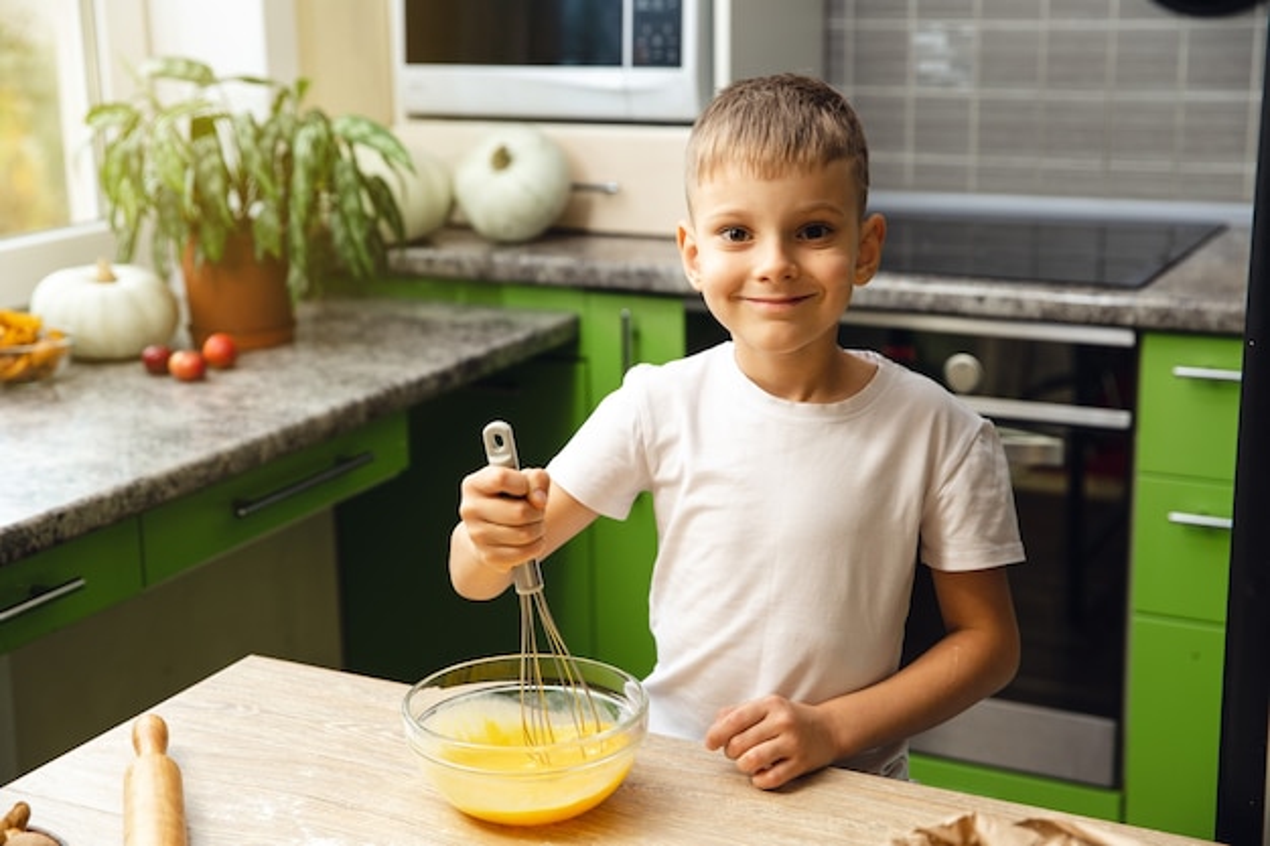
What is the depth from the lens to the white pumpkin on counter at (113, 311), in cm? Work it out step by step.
Edges: (30, 310), (179, 310)
Physical size parallel to the image plane ≈ 20.9 cm
Apparent size = 179 - 30 = 149 px
Focal length ≈ 1610 px
Distance = focal length · physical size / apparent size = 1610 · 20.9 / 149 = 225.8 cm
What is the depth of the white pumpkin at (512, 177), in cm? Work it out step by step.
Edges: (453, 184), (571, 184)
Physical size parallel to the image plane ≈ 20.2 cm
Apparent size = 571 - 453 = 118 px
Distance = focal length · physical size / apparent size = 1610 · 20.2 / 118 = 275.6 cm
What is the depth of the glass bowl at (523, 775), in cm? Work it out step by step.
Edges: (404, 730), (646, 730)
Physical size parallel to the image plane ≈ 15.2 cm
Apparent size = 646 - 404 = 242 px
Distance = focal length · physical size / apparent size = 1610 · 15.2 / 242 = 101.1 cm
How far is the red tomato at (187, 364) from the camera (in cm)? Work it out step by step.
Edges: (167, 365), (206, 365)
Physical size parallel to the image plane ≈ 5.3 cm
Apparent size = 206 - 167 = 39 px
Distance = focal length · physical size / apparent size = 1610 · 5.3 / 39 = 218.8 cm
